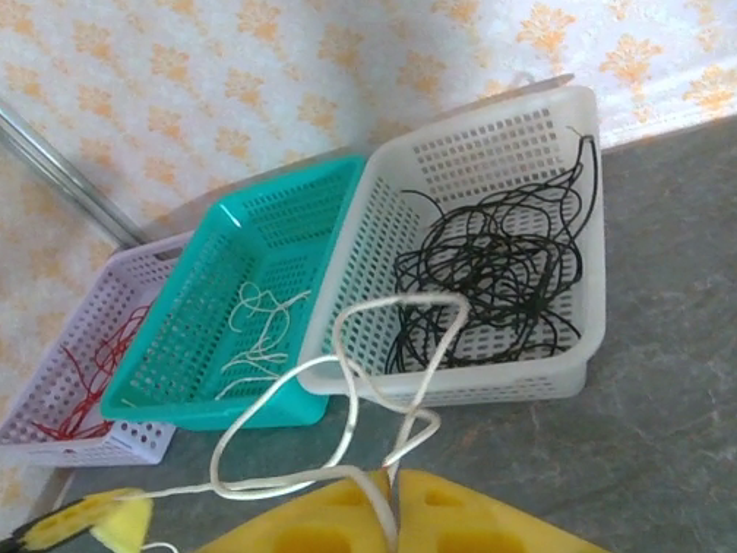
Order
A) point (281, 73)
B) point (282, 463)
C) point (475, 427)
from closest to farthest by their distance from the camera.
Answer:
1. point (475, 427)
2. point (282, 463)
3. point (281, 73)

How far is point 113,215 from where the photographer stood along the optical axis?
93.8cm

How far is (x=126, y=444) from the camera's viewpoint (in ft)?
2.112

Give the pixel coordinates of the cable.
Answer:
(351, 404)

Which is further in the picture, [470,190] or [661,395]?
[470,190]

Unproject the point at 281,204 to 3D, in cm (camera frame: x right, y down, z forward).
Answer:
(-11.8, -9.9, 78.9)

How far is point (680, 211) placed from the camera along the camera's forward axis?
541 mm

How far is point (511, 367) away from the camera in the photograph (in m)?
0.396

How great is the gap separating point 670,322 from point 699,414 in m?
0.088

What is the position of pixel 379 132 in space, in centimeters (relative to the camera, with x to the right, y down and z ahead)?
(1.4, -18.0, 71.9)

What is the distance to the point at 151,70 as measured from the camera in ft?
2.383

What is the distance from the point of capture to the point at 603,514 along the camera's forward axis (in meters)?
0.401

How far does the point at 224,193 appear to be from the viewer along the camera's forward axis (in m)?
0.865

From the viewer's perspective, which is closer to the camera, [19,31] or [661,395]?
[661,395]

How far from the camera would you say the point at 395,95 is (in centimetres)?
67.6

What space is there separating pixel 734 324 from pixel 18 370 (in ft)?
2.805

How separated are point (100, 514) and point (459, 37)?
0.538 metres

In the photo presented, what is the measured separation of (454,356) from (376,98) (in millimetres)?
326
